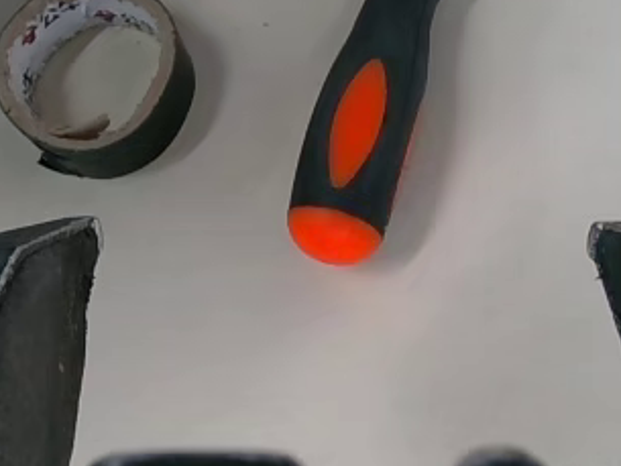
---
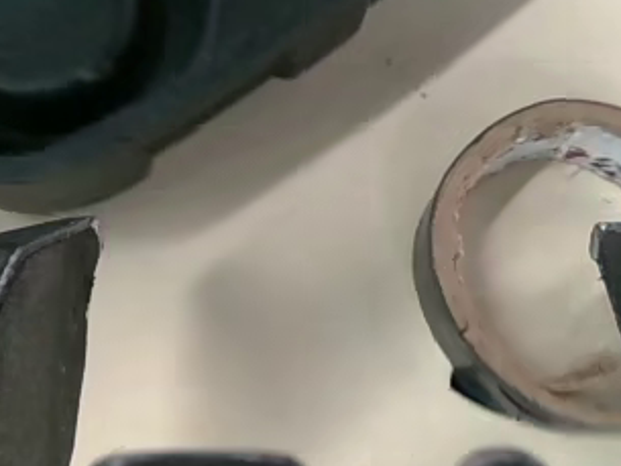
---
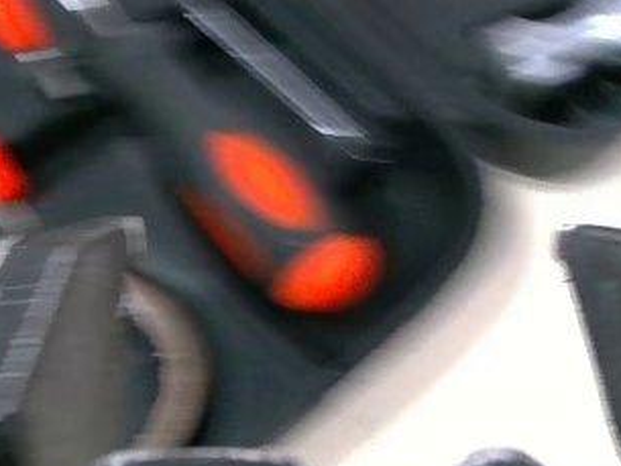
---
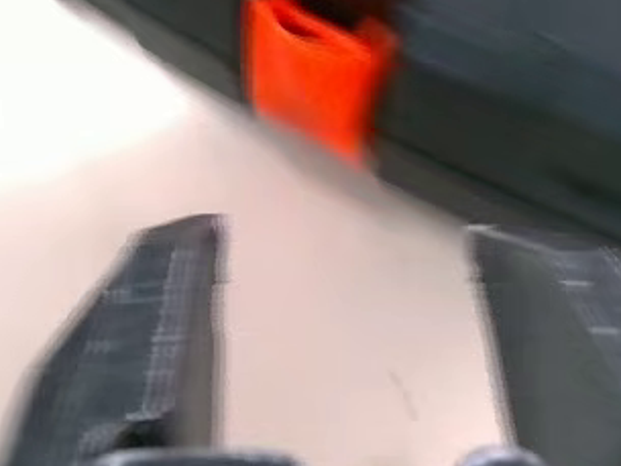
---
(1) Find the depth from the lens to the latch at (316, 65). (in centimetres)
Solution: around 15.4 centimetres
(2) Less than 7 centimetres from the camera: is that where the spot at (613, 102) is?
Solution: no
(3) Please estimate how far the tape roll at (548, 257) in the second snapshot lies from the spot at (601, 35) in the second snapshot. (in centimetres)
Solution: around 4.0 centimetres
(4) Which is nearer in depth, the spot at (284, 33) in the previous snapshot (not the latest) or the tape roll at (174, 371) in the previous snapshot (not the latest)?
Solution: the tape roll at (174, 371) in the previous snapshot (not the latest)
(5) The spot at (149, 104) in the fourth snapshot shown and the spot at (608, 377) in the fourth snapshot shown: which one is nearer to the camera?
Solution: the spot at (608, 377) in the fourth snapshot shown
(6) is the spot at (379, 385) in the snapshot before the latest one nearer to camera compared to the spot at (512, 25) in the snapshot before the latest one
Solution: yes
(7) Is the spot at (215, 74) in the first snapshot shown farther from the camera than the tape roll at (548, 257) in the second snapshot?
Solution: yes
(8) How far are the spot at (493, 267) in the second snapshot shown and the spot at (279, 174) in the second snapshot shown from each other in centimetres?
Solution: around 3.8 centimetres
